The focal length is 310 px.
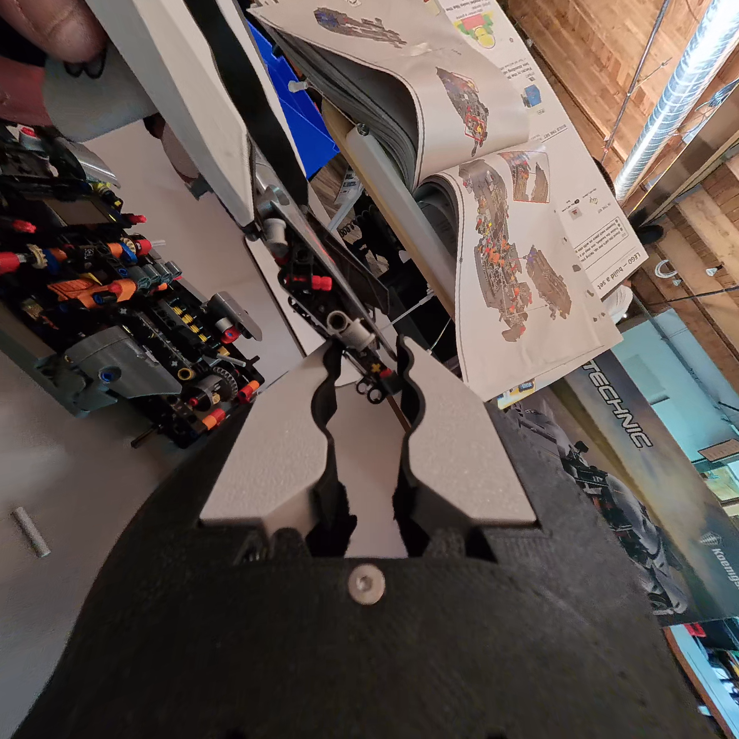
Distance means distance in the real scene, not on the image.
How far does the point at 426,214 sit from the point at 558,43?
634.6 centimetres

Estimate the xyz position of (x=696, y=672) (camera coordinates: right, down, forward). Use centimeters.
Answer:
(151.5, 140.6, 143.6)

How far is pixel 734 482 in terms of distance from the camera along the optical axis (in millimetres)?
4826

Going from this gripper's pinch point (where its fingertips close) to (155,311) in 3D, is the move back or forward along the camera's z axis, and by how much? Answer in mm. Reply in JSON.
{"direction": "forward", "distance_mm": 44}

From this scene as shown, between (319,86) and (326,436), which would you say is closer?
(326,436)

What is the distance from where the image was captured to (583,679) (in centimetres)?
4.0

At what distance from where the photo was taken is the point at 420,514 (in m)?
0.073

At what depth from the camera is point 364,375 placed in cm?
12.6

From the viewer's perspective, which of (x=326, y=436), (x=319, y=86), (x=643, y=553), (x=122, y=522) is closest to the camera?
(x=326, y=436)

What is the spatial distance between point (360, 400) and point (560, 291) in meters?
0.270

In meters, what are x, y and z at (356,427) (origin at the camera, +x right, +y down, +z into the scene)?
(-0.015, 0.066, 0.355)

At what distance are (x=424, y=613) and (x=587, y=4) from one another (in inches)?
226.81

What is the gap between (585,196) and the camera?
399 mm

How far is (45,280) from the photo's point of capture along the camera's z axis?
0.176 meters

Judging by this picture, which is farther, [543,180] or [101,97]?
[543,180]

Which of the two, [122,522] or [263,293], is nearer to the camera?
[122,522]

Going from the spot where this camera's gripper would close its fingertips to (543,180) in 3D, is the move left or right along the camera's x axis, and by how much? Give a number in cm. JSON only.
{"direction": "right", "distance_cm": 19.6}

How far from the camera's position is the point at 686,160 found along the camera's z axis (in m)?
2.574

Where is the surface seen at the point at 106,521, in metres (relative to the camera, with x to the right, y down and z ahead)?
(-0.132, 0.076, 0.156)

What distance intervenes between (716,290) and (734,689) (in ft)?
15.675

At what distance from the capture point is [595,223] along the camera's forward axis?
1.306 feet

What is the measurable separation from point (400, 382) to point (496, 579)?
7.9 centimetres

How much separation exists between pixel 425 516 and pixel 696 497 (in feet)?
1.528

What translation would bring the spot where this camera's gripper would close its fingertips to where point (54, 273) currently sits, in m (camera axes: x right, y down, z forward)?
(-0.176, -0.039, 0.020)

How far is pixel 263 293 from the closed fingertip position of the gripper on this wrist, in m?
0.240

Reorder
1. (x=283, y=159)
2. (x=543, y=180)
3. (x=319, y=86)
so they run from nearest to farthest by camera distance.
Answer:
(x=283, y=159), (x=319, y=86), (x=543, y=180)

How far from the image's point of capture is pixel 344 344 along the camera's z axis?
0.115 metres
